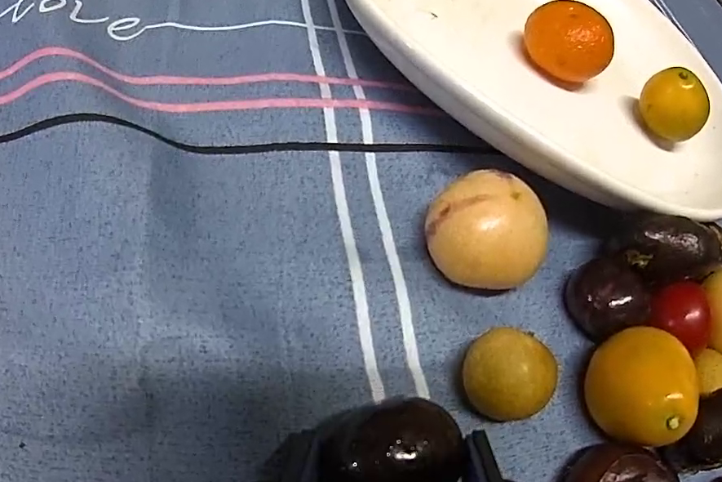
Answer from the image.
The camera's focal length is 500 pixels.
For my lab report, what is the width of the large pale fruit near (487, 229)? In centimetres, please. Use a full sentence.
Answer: The large pale fruit near (487, 229) is approximately 4.0 cm in width.
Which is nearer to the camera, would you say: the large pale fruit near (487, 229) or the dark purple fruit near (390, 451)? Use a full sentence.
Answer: Looking at the large pale fruit near (487, 229) and the dark purple fruit near (390, 451), the camera sits closer to the dark purple fruit.
